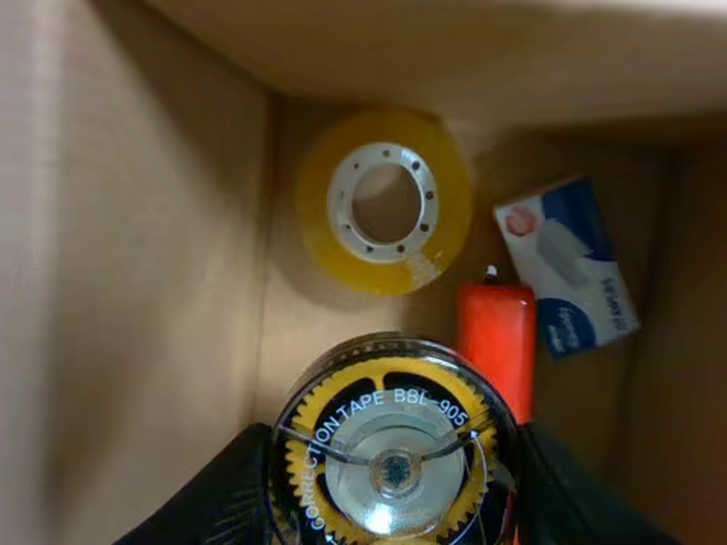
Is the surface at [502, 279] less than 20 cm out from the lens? Yes.
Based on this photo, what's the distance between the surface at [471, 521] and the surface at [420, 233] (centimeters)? The real-world distance between the surface at [471, 521] and the surface at [420, 233] is approximately 10.3 cm.
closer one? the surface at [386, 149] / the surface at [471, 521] Looking at the surface at [386, 149] and the surface at [471, 521], the camera sits closer to the surface at [471, 521].
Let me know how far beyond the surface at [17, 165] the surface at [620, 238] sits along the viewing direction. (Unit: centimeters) The surface at [620, 238] is farther from the camera than the surface at [17, 165] by 7.4 cm.
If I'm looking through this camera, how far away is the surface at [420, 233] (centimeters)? The surface at [420, 233] sits 16.6 cm from the camera.
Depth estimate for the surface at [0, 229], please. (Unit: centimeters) Relative to the camera, the surface at [0, 229] sits at a depth of 9.0 cm.
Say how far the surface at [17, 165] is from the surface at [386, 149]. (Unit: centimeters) As the crow flies, the surface at [17, 165] to the surface at [386, 149] is 10.5 cm.
